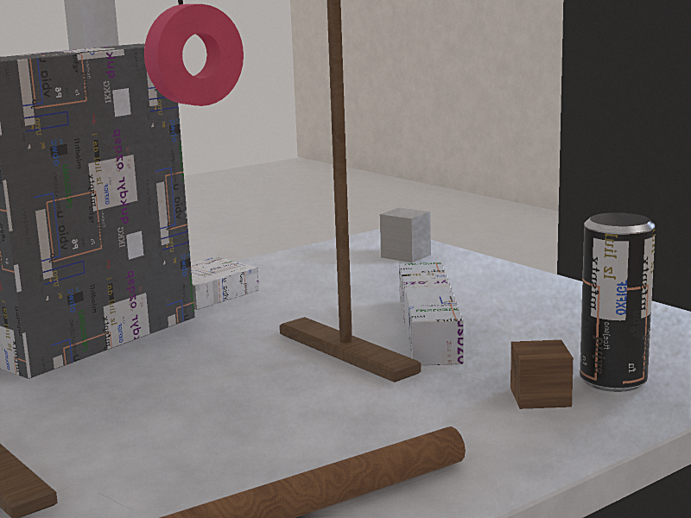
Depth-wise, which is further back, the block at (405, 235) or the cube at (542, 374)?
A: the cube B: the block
B
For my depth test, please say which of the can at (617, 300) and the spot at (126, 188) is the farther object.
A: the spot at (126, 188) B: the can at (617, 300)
A
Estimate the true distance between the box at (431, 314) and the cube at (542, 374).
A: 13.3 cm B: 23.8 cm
A
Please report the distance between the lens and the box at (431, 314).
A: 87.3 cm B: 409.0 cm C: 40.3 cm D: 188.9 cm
A
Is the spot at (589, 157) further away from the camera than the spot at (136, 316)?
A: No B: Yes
B
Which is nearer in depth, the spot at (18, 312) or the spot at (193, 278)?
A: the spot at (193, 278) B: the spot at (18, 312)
B
